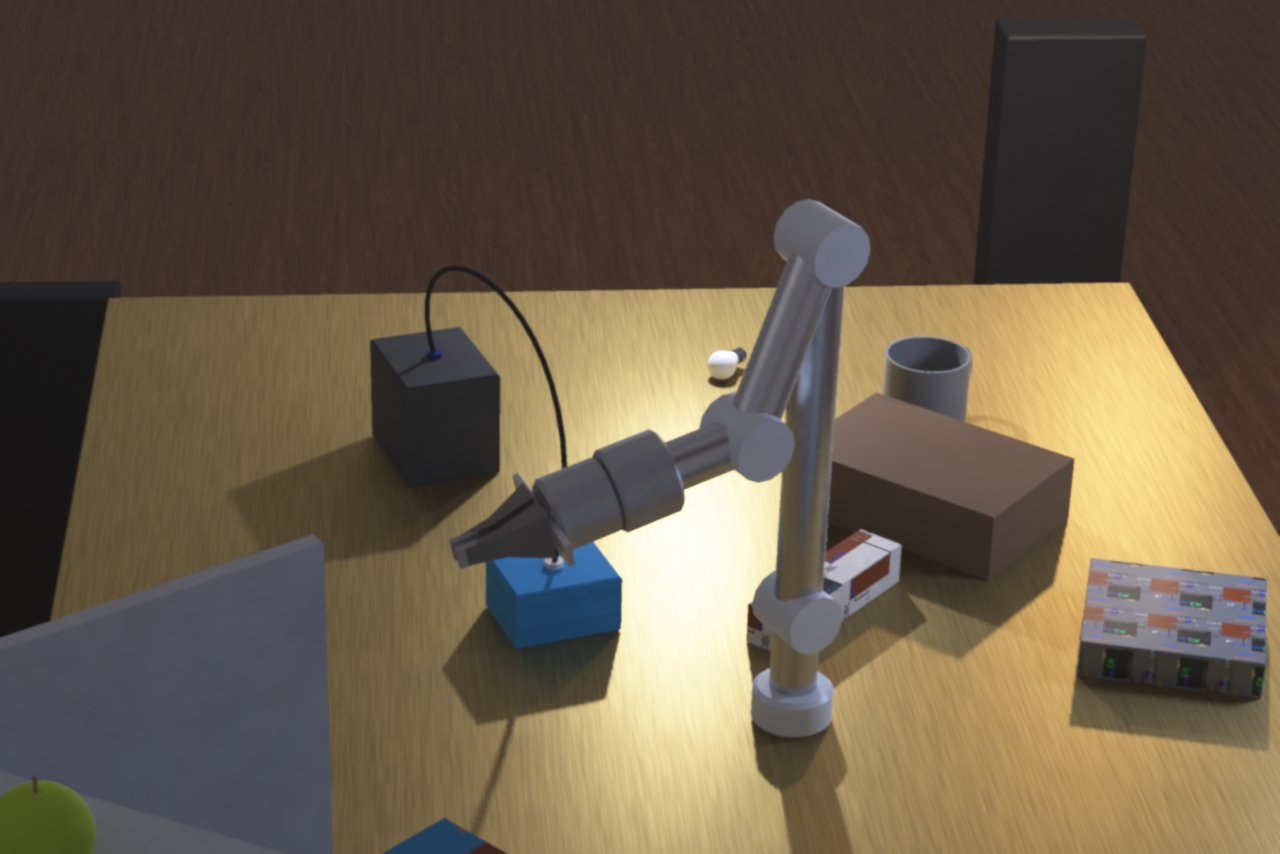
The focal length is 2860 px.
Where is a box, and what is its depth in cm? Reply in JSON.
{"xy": [1174, 628], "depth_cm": 255.8}
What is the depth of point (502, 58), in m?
6.431
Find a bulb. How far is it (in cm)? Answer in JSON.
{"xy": [726, 362], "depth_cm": 305.4}
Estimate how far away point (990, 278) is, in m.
4.461
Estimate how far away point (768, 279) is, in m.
5.376
